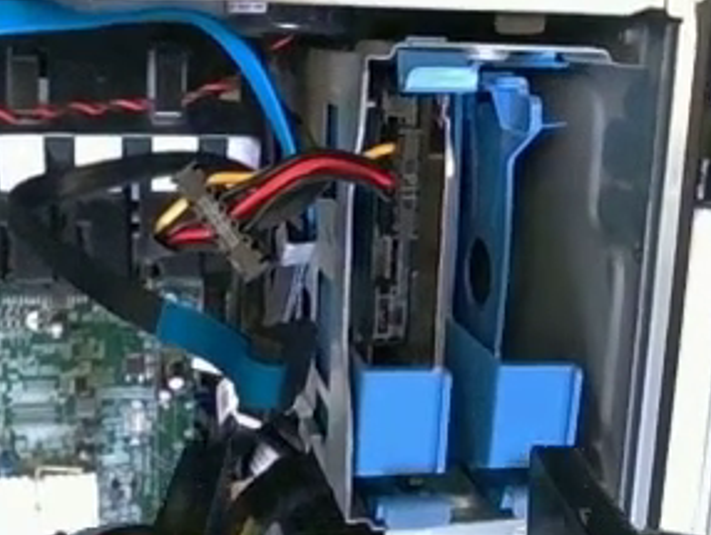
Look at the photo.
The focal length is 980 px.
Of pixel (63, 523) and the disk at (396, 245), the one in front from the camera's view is the disk at (396, 245).
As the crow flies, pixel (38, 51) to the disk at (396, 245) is 0.103 m.
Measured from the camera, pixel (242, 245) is 0.180 m away.
